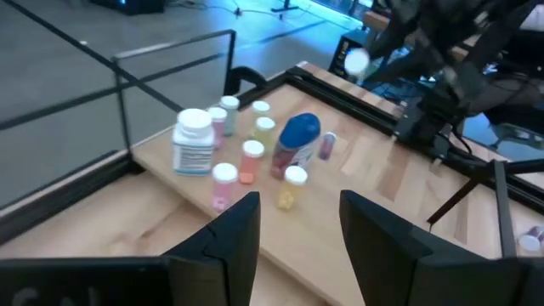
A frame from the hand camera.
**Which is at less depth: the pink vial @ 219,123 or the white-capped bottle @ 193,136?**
The white-capped bottle is in front.

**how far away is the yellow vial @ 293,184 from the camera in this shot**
Around 12.8 inches.

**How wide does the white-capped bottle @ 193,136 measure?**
1.9 inches

